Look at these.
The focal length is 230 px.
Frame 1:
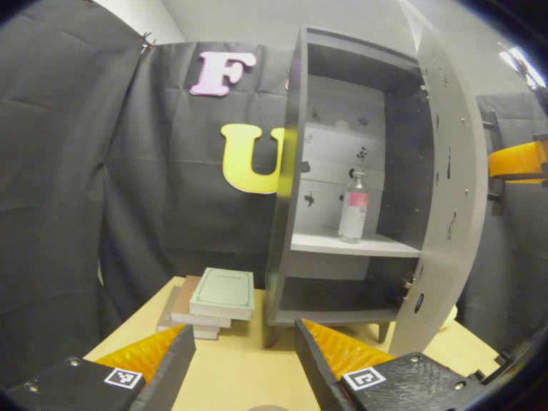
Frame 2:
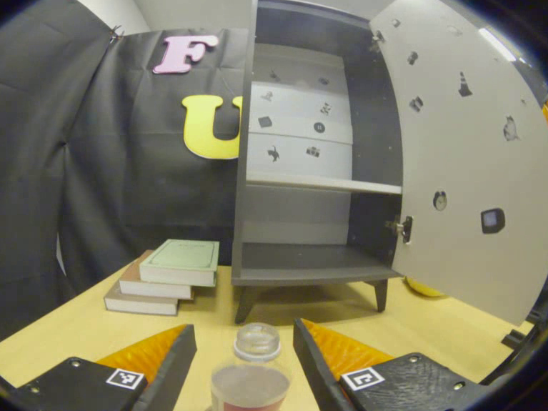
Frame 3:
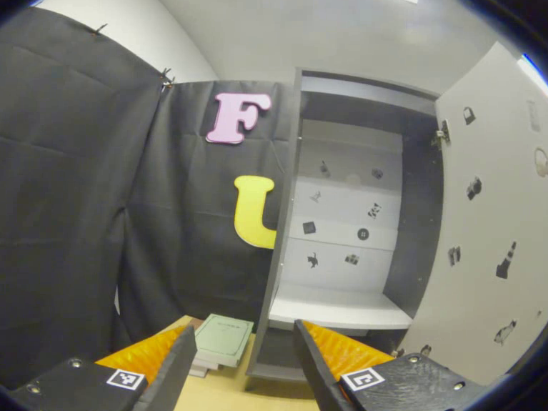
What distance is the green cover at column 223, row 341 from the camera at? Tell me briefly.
Its depth is about 22.8 inches.
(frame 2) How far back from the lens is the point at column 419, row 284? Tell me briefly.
Close to 21.8 inches.
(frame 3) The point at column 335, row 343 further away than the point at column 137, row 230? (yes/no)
no
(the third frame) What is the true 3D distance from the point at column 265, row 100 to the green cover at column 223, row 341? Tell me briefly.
They're about 46.9 inches apart.
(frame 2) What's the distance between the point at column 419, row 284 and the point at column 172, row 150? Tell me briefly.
About 39.1 inches apart.
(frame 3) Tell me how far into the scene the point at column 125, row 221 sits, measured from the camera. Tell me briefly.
The camera is 35.4 inches from the point at column 125, row 221.
